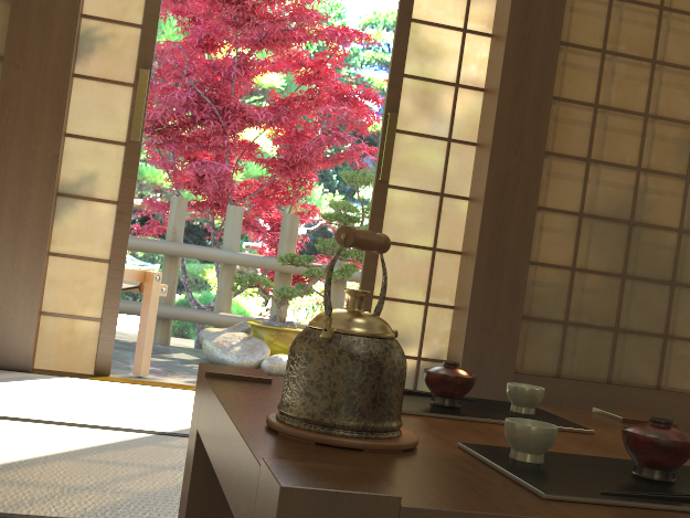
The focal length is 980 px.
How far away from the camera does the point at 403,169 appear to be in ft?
14.4

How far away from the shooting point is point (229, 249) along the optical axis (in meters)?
6.80

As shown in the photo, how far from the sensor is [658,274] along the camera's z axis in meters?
4.58

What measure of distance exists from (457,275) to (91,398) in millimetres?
1796

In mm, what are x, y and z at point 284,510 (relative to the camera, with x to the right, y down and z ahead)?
(-62, 256, 990)

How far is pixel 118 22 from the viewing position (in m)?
4.10

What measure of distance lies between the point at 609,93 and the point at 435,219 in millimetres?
990

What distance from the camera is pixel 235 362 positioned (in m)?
5.78

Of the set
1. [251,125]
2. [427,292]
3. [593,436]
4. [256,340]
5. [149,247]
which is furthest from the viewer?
[251,125]

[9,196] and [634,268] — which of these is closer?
[9,196]

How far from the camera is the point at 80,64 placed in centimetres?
408

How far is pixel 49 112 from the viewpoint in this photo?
12.6 ft

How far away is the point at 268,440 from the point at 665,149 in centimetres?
373

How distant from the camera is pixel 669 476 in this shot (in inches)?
52.7

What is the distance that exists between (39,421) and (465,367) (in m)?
1.99

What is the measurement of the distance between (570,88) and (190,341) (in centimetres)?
466

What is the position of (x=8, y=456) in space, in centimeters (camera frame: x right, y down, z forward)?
(-84, 49, 241)

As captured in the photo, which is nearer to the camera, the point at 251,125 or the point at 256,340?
the point at 256,340

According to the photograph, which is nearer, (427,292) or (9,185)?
(9,185)

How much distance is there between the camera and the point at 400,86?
14.4 ft

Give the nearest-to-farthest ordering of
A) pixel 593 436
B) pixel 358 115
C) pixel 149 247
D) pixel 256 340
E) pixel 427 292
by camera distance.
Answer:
pixel 593 436 → pixel 427 292 → pixel 256 340 → pixel 149 247 → pixel 358 115

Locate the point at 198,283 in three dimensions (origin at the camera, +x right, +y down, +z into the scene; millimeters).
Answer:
(-1561, 259, 10372)

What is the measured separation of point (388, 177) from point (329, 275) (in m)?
3.05
